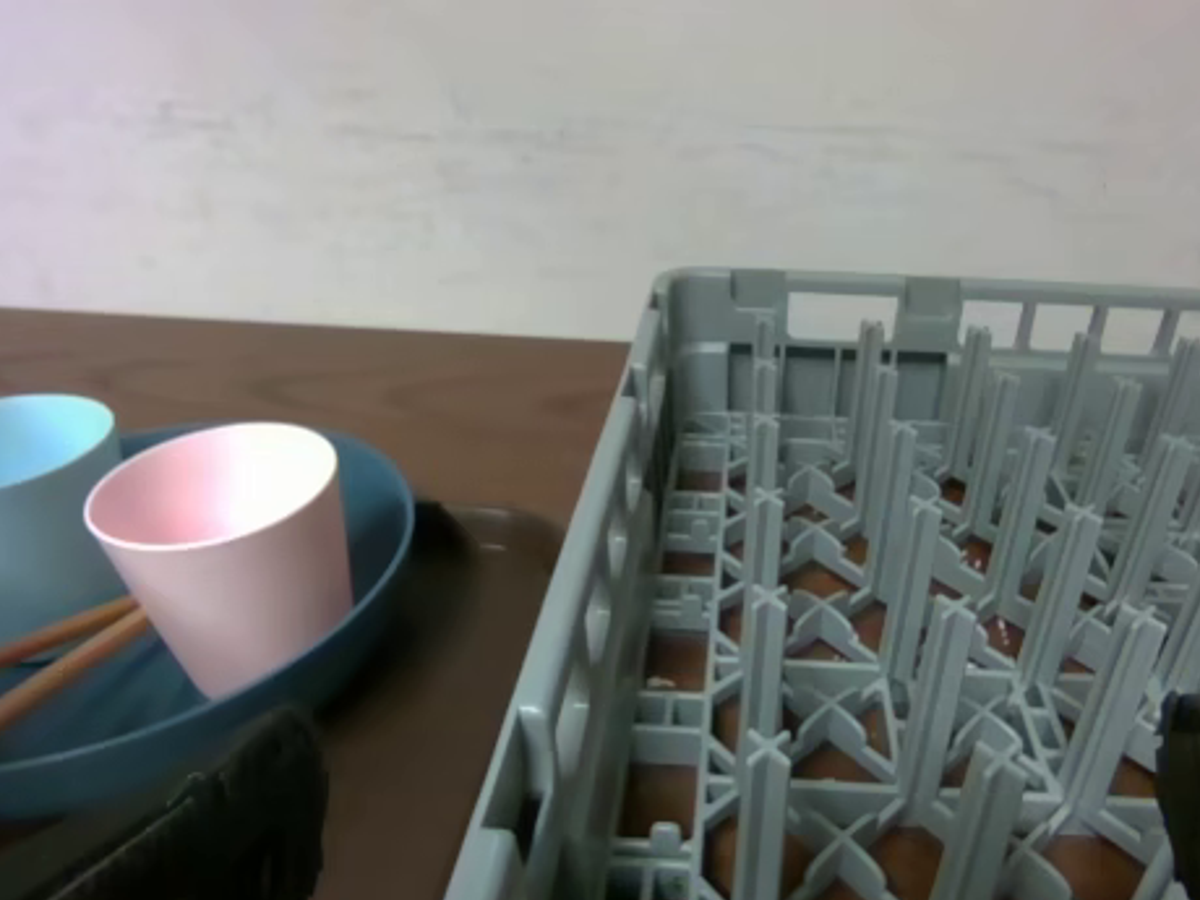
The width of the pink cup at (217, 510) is 2.8 inches.
